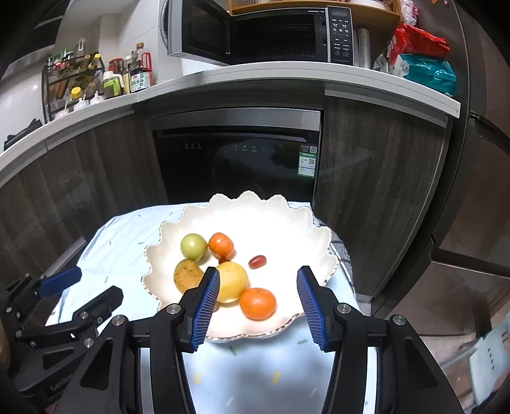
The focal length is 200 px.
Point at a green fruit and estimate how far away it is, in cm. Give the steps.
Pixel: (193, 245)
Opposite edges: (184, 256), (202, 236)
Span in the image = √((202 − 184)² + (256 − 236)²) = 27 px
True span ≈ 4.4 cm
Distance = focal length × true span ÷ span in the image = 200 × 4.4 ÷ 27 = 32.6 cm
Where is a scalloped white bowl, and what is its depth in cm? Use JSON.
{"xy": [275, 230], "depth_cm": 36.1}
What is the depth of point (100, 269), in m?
0.30
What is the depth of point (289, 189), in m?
0.54
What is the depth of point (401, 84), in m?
0.24
